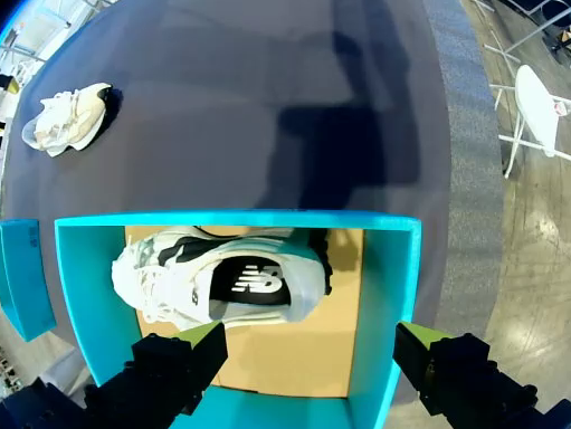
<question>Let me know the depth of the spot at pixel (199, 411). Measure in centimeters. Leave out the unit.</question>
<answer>24.4</answer>
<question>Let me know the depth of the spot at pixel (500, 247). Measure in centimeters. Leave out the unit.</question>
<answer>25.6</answer>
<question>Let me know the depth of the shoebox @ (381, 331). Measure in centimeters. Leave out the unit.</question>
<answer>18.3</answer>
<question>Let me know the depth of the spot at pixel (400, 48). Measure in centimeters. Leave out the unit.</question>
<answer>26.3</answer>
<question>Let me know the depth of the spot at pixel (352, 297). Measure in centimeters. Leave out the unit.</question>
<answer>27.8</answer>
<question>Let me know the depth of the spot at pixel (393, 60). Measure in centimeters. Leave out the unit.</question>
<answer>26.5</answer>
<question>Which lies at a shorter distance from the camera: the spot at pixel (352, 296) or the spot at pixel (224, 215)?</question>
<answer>spot at pixel (224, 215)</answer>
